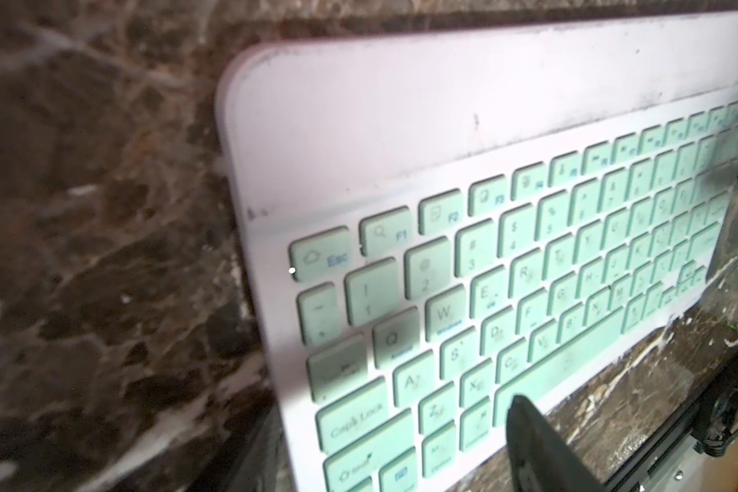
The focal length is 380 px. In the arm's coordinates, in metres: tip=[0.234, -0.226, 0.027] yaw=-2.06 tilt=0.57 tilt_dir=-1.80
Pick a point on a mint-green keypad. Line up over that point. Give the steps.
Mint-green keypad: pixel (442, 208)
Going straight down, the gripper lands at: (368, 387)
Error right in the picture: about 0.022 m
Error up in the picture: about 0.044 m
Picture right, in the arm's axes = (cos(yaw), sin(yaw)) = (cos(-2.06), sin(-2.06)) = (-0.470, -0.883)
Picture up, in the arm's axes = (-sin(yaw), cos(yaw)) = (0.883, -0.470)
Move = error right * picture right + error up * picture up = 0.022 * (-0.470, -0.883) + 0.044 * (0.883, -0.470) = (0.029, -0.040) m
Target = tip + move = (0.234, -0.226) + (0.029, -0.040) = (0.263, -0.266) m
Distance to move = sqrt(0.029^2 + (-0.040)^2) = 0.049 m
Lined up before moving (within 0.02 m)? 0.049 >= 0.02, so no
